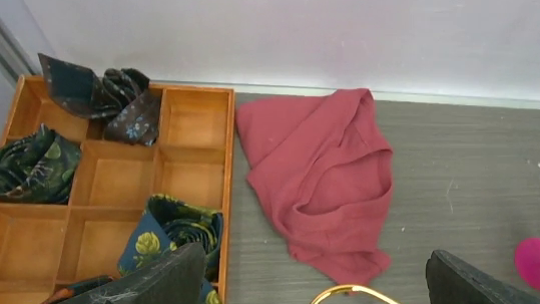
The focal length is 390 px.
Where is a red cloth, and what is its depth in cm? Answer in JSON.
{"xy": [317, 150], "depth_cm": 52.1}
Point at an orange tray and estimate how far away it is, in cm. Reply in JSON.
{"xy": [54, 246], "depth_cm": 45.3}
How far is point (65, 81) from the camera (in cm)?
44.4
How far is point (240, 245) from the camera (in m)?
0.491
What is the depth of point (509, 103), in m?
0.652
